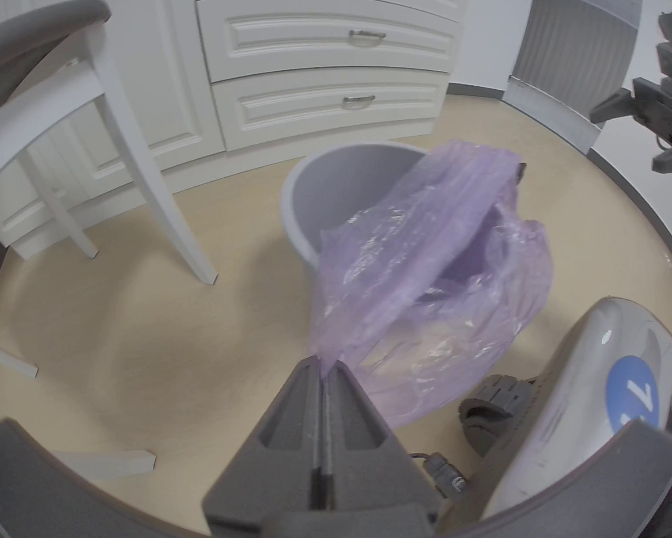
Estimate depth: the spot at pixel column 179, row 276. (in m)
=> 0.396 m.
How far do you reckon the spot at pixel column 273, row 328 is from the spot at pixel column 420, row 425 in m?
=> 0.274 m.
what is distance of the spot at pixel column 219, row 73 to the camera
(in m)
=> 0.345 m.
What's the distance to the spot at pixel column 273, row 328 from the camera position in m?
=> 0.366 m.
